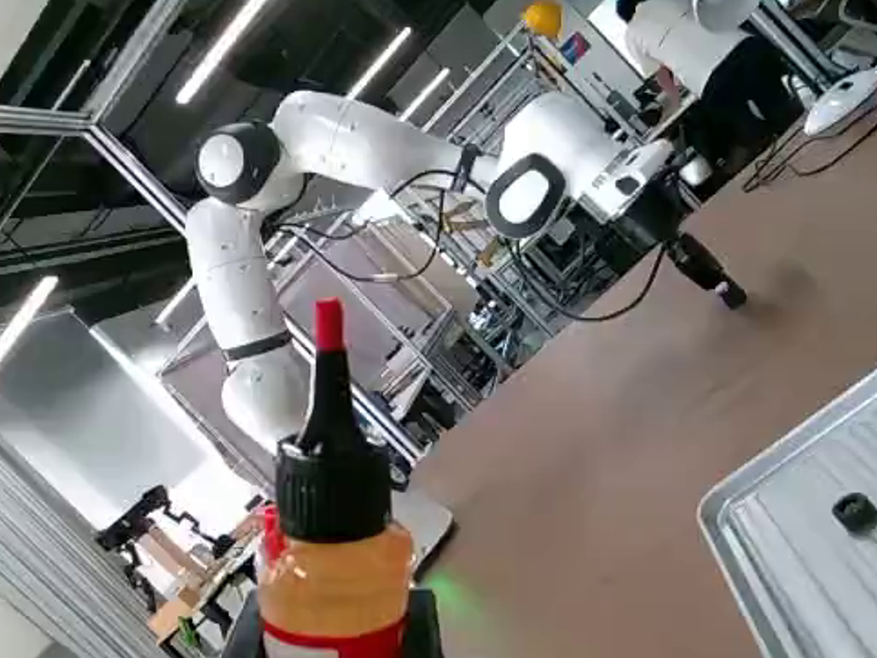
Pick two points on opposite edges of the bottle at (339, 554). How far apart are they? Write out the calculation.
Real size: about 2.4 cm
Opposite edges: (283, 551), (413, 559)
Apparent size = sqrt((413 - 283)^2 + (559 - 551)^2) = 130 px
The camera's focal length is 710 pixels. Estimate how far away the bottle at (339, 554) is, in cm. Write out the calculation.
Depth = focal length * real size / apparent size = 710 * 2.4 / 130 = 13.1 cm
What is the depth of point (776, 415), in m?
0.604
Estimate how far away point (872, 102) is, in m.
1.081
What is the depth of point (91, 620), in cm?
368.4
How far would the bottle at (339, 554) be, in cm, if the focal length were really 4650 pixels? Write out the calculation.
Depth = focal length * real size / apparent size = 4650 * 2.4 / 130 = 85.8 cm
